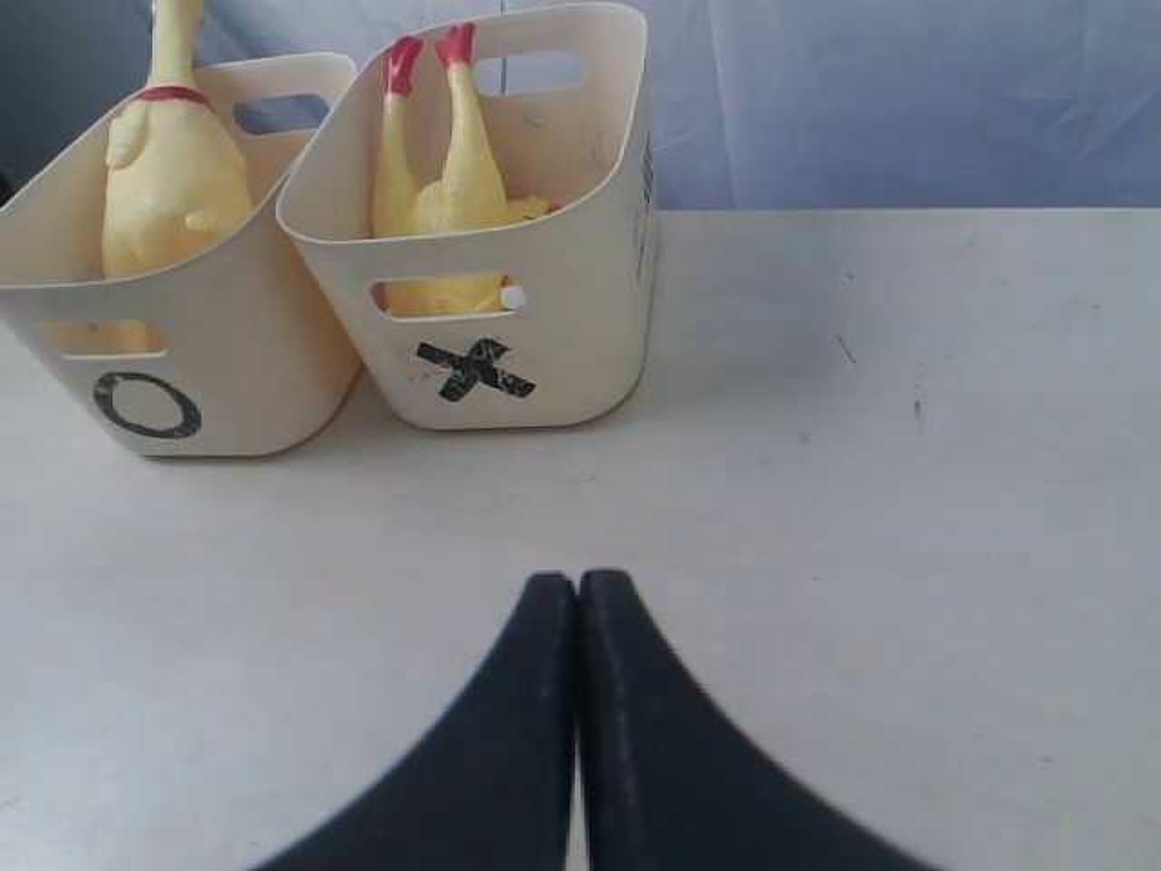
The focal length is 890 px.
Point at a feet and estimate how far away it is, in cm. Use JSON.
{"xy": [401, 55], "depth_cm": 54.8}
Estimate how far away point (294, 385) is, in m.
0.506
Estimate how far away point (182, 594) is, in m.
0.473
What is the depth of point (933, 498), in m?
0.415
